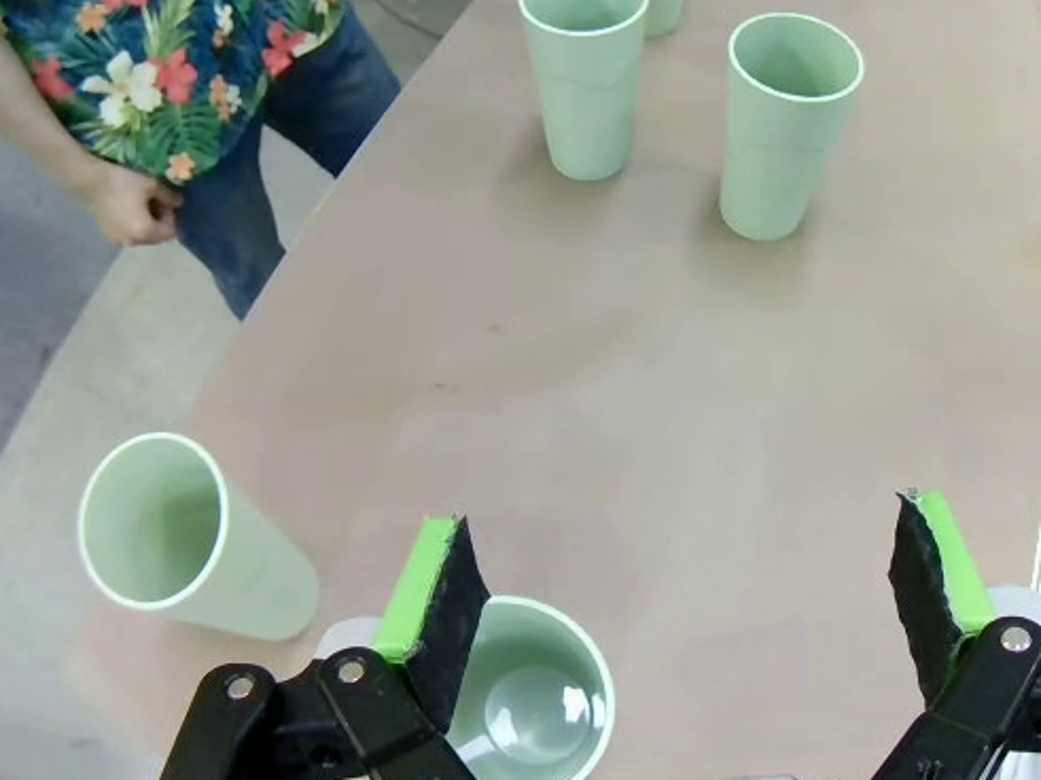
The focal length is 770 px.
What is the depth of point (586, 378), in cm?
52.7
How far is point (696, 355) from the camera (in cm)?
53.6
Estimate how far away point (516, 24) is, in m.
0.73
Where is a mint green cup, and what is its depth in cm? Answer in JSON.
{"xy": [584, 7], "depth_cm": 55.0}
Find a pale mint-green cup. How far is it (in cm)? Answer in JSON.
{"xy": [796, 68], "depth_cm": 52.2}
